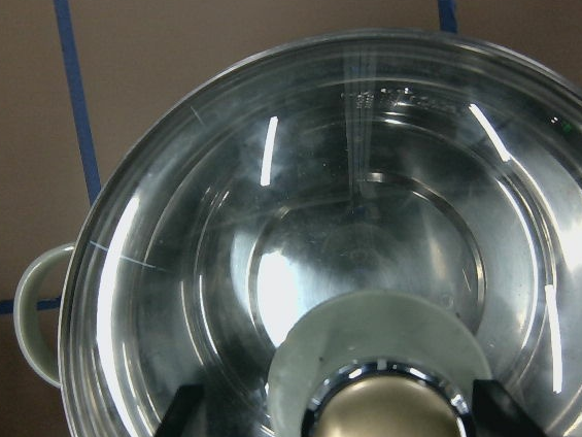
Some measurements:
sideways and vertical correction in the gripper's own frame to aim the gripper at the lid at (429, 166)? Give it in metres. It's 0.057 m right and 0.077 m up in the gripper's frame.
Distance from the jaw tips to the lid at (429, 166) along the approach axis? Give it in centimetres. 10.7 cm from the fingertips.
